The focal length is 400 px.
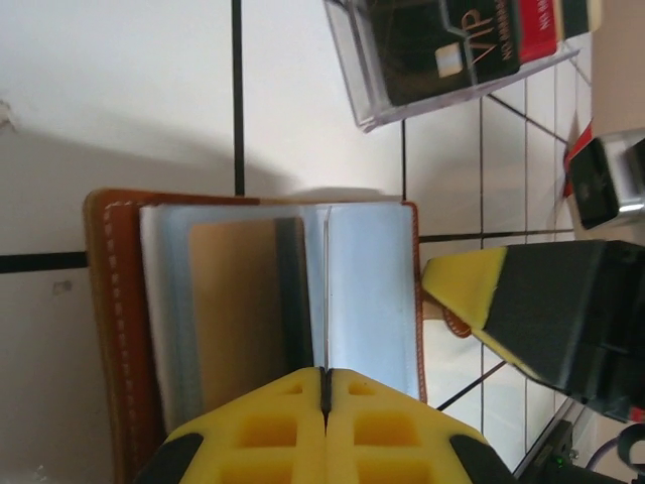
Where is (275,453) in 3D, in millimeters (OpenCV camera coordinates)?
(-7, 31, 58)

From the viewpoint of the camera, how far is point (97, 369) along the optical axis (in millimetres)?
99

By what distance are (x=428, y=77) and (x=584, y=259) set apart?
0.095m

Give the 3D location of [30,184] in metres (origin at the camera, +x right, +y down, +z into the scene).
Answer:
(-0.065, -0.014, 0.089)

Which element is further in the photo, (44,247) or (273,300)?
(273,300)

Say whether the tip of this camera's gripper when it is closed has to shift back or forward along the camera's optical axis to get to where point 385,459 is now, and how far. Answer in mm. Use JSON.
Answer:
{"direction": "back", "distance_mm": 37}

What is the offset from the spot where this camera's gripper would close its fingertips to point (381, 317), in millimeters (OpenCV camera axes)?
(25, -3, 78)

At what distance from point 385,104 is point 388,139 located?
0.018m

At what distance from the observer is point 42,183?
9.0cm

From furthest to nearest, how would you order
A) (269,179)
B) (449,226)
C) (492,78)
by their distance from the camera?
(449,226), (492,78), (269,179)

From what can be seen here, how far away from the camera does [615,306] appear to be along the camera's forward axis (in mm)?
154

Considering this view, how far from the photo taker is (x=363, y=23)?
0.170 metres

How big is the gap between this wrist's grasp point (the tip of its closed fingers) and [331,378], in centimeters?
1.1

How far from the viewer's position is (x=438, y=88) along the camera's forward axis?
166 mm

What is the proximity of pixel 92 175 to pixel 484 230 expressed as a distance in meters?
0.249

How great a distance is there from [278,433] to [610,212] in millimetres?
197

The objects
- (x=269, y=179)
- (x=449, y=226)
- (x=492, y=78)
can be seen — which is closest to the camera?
(x=269, y=179)

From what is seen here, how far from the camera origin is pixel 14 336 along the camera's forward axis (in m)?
0.087

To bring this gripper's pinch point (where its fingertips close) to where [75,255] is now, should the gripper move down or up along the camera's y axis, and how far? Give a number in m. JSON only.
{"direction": "up", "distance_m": 0.031}

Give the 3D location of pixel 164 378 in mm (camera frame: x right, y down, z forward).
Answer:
(-37, 32, 93)

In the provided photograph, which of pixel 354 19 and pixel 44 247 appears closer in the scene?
pixel 44 247

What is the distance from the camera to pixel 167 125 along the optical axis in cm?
11.1

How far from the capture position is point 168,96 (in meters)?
0.112

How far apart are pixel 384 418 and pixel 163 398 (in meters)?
0.054

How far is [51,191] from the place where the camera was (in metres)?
0.091

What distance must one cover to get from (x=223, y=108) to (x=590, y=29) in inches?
7.26

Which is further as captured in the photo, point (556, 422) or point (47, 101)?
point (556, 422)
